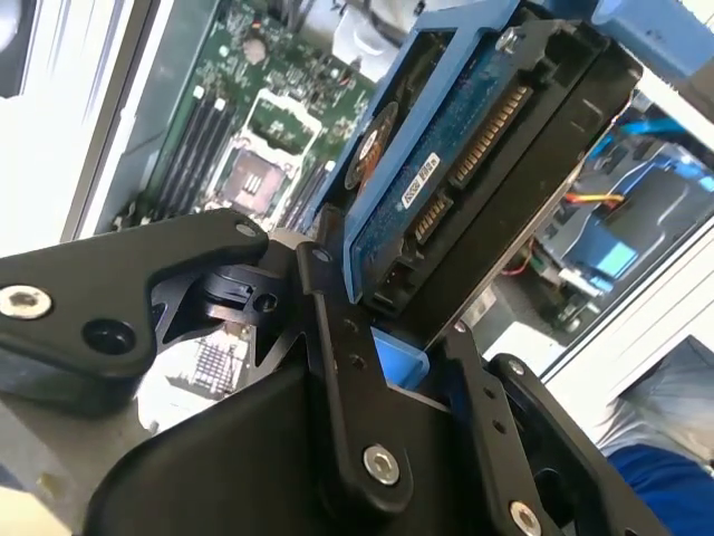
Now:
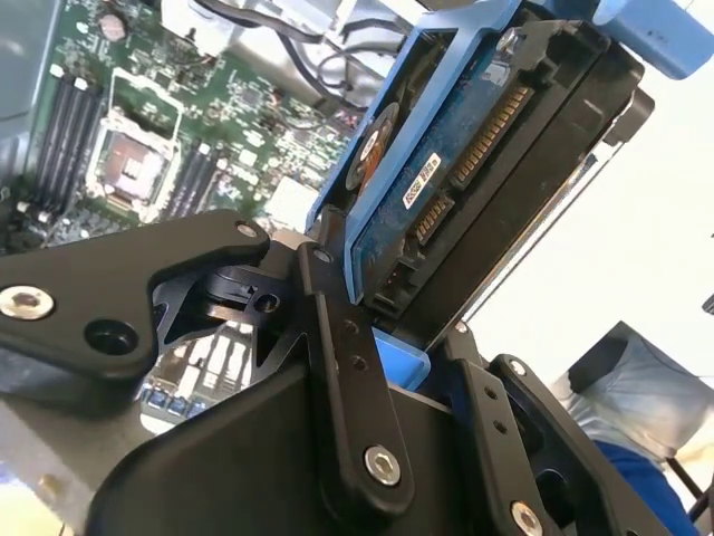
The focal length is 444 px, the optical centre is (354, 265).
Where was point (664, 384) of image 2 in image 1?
[707, 388]
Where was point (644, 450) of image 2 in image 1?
[690, 453]
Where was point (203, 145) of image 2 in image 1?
[329, 163]
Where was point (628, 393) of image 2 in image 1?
[672, 396]
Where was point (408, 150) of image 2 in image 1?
moved
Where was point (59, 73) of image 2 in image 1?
[200, 94]
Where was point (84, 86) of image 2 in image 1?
[221, 106]
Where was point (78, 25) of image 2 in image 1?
[221, 48]
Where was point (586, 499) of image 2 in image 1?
on the gripper
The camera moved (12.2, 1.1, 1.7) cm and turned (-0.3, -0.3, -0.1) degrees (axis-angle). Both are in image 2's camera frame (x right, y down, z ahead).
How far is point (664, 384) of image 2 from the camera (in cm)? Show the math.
In image 1: (707, 388)
Lens distortion: small
Corrected for the turn = (707, 388) rotated by (0.3, 0.3, 0.1) degrees = (710, 387)
Shift in x = 710 - 664 = 46 px
Pixels from centre = 710 - 354 = 356 px
Depth = (focal length * move right - pixels from centre * move ahead) / shift = (444 * 12.2 - 356 * 1.7) / 46 = (5416.8 - 605.2) / 46 = 4811.6 / 46 = 104.6 cm
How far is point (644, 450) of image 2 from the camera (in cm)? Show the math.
In image 1: (690, 453)
Lens distortion: small
Corrected for the turn = (690, 453) rotated by (0.3, 0.3, 0.1) degrees = (693, 452)
Shift in x = 693 - 644 = 49 px
Pixels from centre = 693 - 354 = 339 px
Depth = (focal length * move right - pixels from centre * move ahead) / shift = (444 * 12.2 - 339 * 1.7) / 49 = (5416.8 - 576.3) / 49 = 4840.5 / 49 = 98.8 cm
